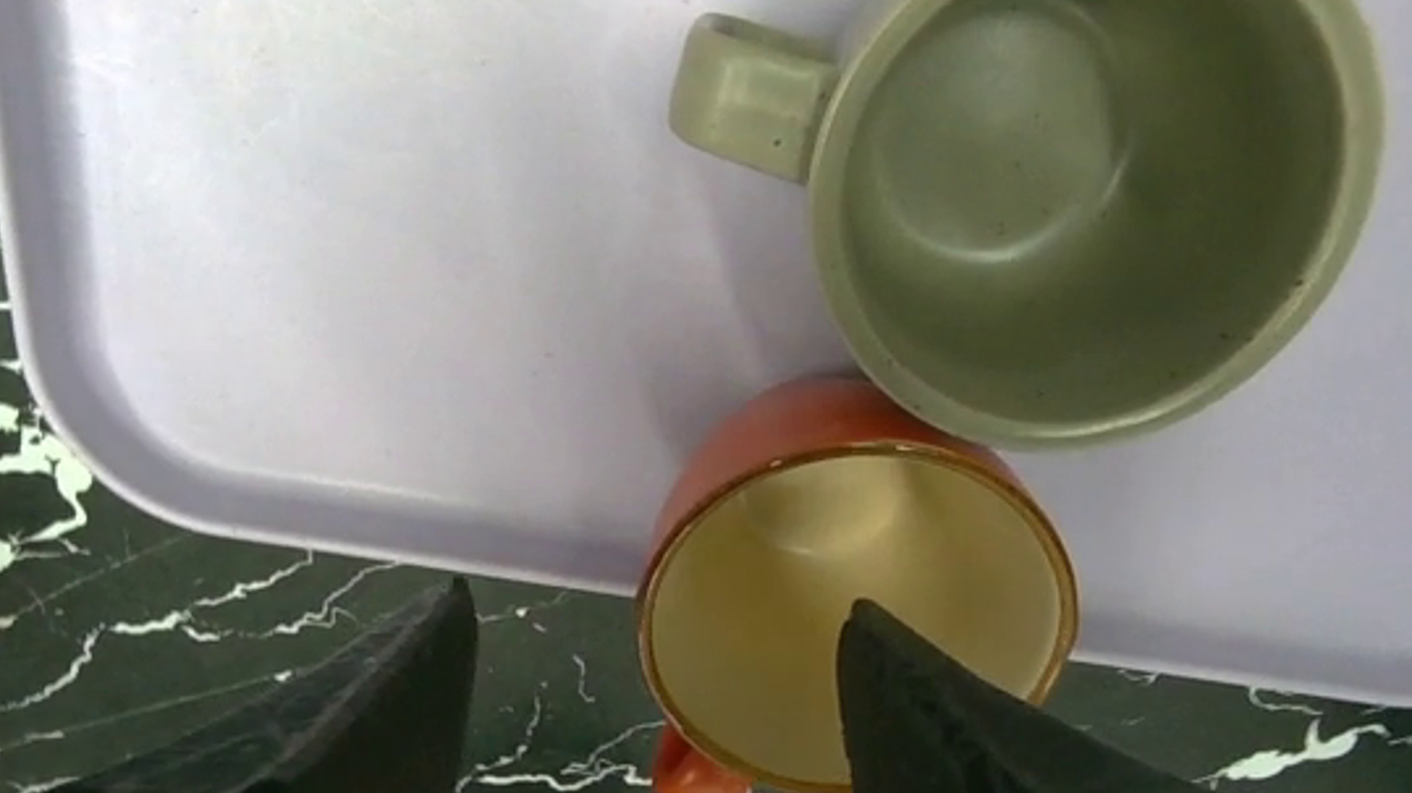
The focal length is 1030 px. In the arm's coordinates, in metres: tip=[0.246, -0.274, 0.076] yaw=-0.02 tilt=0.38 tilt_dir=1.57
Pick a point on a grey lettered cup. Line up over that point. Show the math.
Grey lettered cup: at (1088, 158)
Where the gripper would land: (652, 606)
Offset right in the image ≈ 0.068 m
Offset up in the image ≈ 0.057 m
Image right, in the arm's axes = (cos(yaw), sin(yaw)) = (cos(-0.02), sin(-0.02)) = (1.000, -0.020)
Image up, in the arm's axes = (-sin(yaw), cos(yaw)) = (0.020, 1.000)
Move = offset right × image right + offset up × image up = 0.068 × (1.000, -0.020) + 0.057 × (0.020, 1.000) = (0.069, 0.056) m
Goal = tip + move = (0.246, -0.274) + (0.069, 0.056) = (0.315, -0.218) m
Distance to move = √(0.069² + 0.056²) = 0.089 m
Lined up before the move (within 0.02 m)? 0.089 ≥ 0.02, so no
